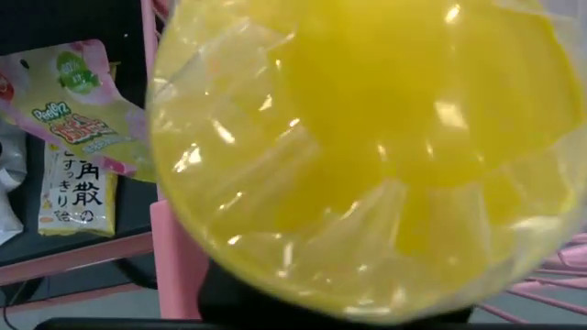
Prompt: Can you tell how far the spot at (36, 192) is from the camera? Reply in plain English.
Response: Roughly 48.0cm.

Prompt: What is the depth value of the spot at (98, 298)? Reply in plain English.
Response: It's 95.4cm away.

Prompt: how far away is the spot at (94, 124) from the camera in this shot
Reply in plain English.
Response: It's about 29.1cm away.

Prompt: What is the depth value of the spot at (38, 303)? Reply in plain English.
Response: I'd say 94.5cm.

Prompt: From the spot at (94, 124), how far is the spot at (38, 303)? Reply in plain English.
Response: Roughly 100.3cm.

